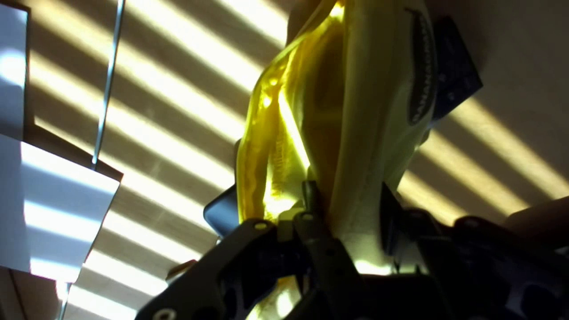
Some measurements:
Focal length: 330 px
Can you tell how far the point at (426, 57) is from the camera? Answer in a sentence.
The camera is 14.1cm from the point at (426, 57).

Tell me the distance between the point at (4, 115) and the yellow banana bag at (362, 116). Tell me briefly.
Around 18.8cm.

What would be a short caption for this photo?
Gripper at a shiny yellow bag

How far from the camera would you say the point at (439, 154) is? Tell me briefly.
Roughly 21.4cm.

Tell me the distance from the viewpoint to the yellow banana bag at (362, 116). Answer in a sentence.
Its depth is about 12.7cm.

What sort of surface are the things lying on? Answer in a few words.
A flat, brownish surface in striped sunlight

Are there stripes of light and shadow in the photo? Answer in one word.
Yes

